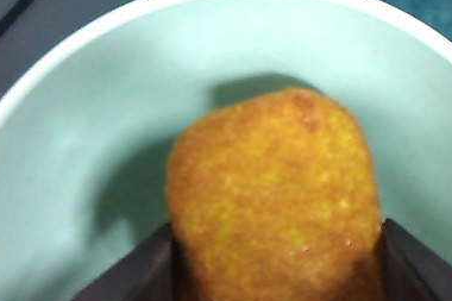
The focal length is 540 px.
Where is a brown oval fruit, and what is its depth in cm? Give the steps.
Location: (274, 196)
Edge pixels: (180, 244), (379, 237)
Size in pixels = sqrt((379 - 180)^2 + (244 - 237)^2) = 199 px
Actual size: about 4.0 cm
Depth = focal length * actual size / size in pixels = 540 * 4.0 / 199 = 10.9 cm
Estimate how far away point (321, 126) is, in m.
0.115
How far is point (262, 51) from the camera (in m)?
0.129
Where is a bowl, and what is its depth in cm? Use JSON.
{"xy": [56, 187], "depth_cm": 12.5}
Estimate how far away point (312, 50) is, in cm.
12.7
